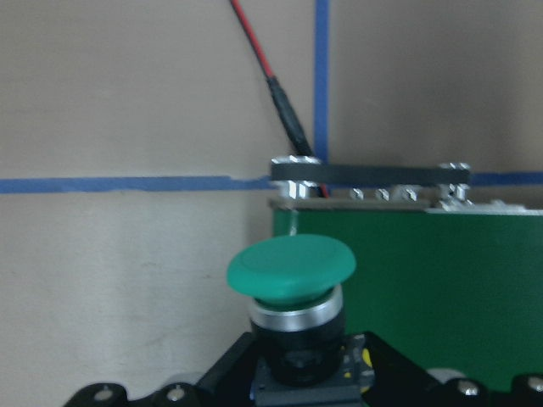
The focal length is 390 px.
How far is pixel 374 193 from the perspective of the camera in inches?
8.49

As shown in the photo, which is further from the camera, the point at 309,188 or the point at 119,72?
the point at 119,72

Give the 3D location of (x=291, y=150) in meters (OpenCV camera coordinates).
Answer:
(0.012, -0.037, 0.270)

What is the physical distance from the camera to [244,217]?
0.887ft

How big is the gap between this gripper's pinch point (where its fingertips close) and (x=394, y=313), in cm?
6.5

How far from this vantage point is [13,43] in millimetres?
259

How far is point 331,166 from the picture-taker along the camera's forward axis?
0.669 ft

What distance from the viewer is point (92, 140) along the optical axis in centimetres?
26.4

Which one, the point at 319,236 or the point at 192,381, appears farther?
the point at 319,236

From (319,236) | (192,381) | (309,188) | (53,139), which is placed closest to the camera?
(192,381)

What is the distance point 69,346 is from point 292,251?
0.694ft

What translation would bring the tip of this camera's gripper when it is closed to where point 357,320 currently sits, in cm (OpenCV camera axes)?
(3.0, 0.2, 4.1)

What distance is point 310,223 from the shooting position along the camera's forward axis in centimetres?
19.9

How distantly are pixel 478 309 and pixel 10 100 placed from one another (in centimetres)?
31.3

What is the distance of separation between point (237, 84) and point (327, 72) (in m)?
0.062

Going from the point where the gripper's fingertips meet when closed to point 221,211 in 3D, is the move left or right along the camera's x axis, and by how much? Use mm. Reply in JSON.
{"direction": "left", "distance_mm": 48}

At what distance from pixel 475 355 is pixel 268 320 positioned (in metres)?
0.144

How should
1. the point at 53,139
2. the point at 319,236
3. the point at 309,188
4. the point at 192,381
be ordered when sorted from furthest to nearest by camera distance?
the point at 53,139, the point at 309,188, the point at 319,236, the point at 192,381

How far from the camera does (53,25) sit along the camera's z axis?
260mm

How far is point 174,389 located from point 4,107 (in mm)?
244

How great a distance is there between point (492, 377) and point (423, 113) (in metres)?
0.170

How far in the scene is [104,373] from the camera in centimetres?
26.9

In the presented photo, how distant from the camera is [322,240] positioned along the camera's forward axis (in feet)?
0.467

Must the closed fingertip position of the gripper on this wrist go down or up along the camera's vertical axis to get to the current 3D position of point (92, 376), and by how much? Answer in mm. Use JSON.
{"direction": "down", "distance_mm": 60}

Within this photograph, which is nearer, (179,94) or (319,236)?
(319,236)

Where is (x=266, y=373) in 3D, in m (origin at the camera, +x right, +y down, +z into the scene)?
(-0.002, 0.052, 0.121)

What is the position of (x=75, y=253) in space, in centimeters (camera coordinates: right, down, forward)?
(-13.4, 3.3, 26.6)
